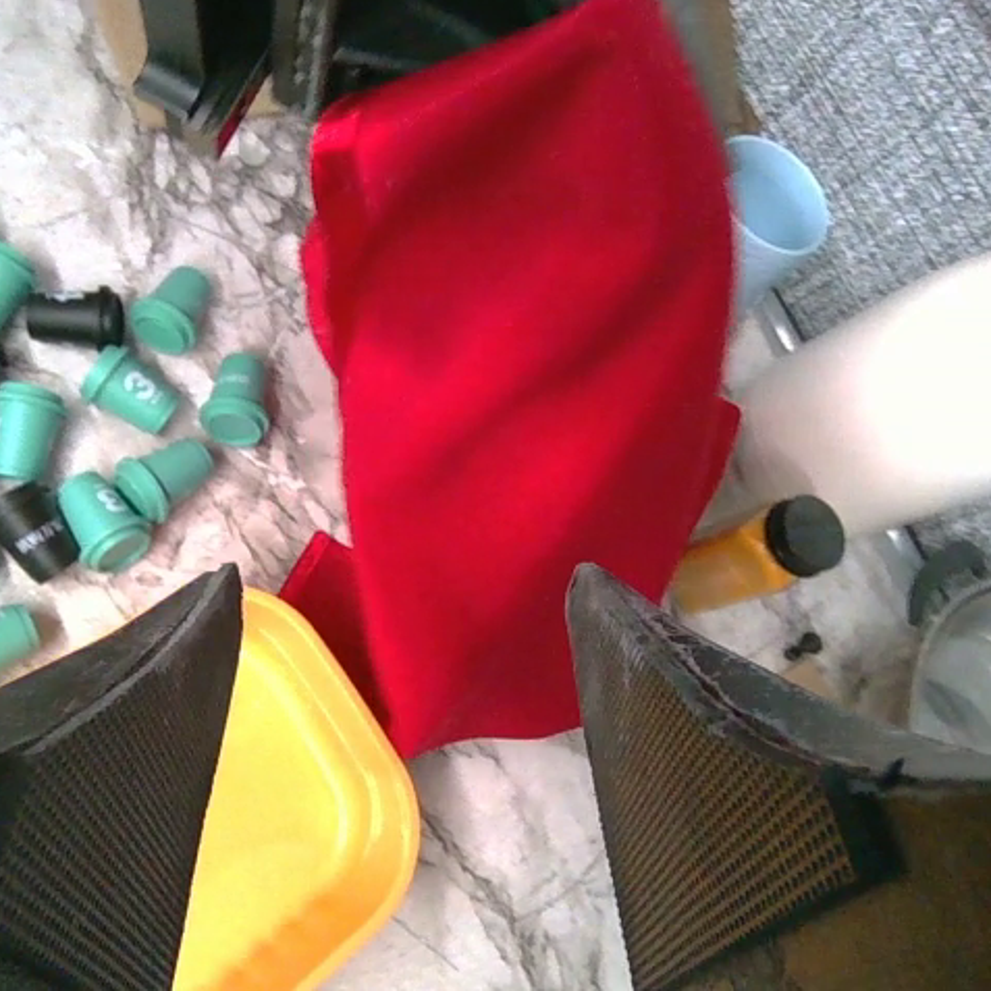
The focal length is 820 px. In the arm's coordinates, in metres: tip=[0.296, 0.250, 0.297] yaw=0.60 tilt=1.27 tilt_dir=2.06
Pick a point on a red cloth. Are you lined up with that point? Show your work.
Red cloth: at (582, 196)
Where the gripper would land if lowered vertically: (205, 734)
Error right in the picture ≈ 0.022 m
Error up in the picture ≈ 0.064 m
Picture right, in the arm's axes = (cos(yaw), sin(yaw)) = (cos(0.60), sin(0.60)) = (0.825, 0.565)
Picture up, in the arm's axes = (-sin(yaw), cos(yaw)) = (-0.565, 0.825)
Move = error right × picture right + error up × picture up = 0.022 × (0.825, 0.565) + 0.064 × (-0.565, 0.825) = (-0.018, 0.065) m
New position = tip + move = (0.296, 0.250) + (-0.018, 0.065) = (0.278, 0.315) m
Distance to move = √((-0.018)² + 0.065²) = 0.067 m
Lined up (within 0.02 m)? 0.067 ≥ 0.02, so no
